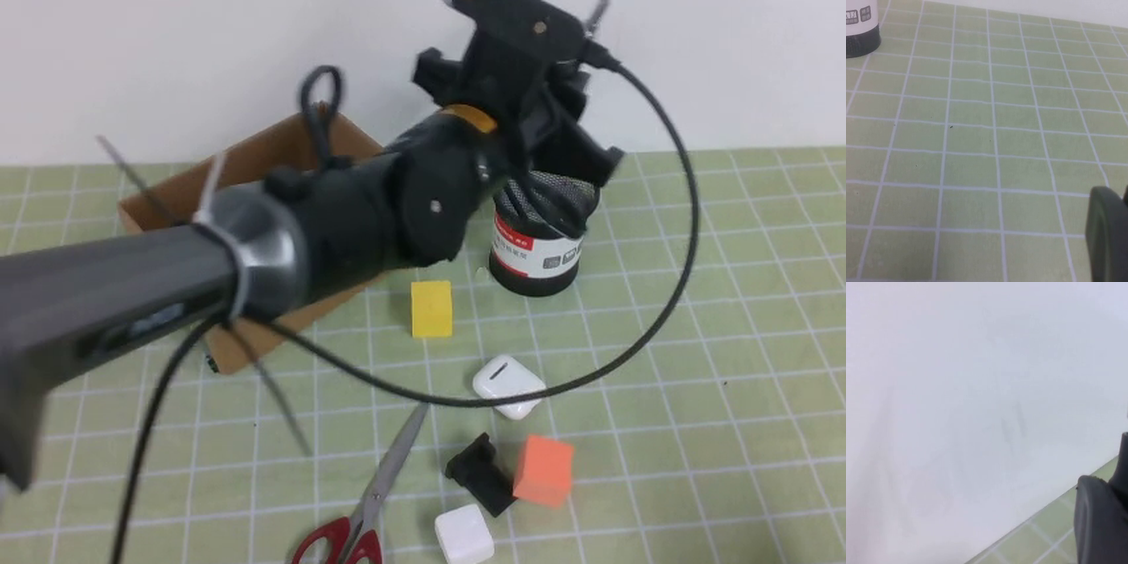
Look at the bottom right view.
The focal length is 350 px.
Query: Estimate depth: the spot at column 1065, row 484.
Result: 17.2 inches
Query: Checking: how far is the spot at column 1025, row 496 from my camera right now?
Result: 16.2 inches
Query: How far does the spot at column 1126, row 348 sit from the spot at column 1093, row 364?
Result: 2.0 inches
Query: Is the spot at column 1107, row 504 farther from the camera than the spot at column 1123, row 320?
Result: No
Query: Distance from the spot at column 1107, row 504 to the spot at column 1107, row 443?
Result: 14.8 inches
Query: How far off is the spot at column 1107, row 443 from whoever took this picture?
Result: 17.5 inches
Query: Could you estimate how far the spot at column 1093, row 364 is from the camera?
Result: 15.5 inches
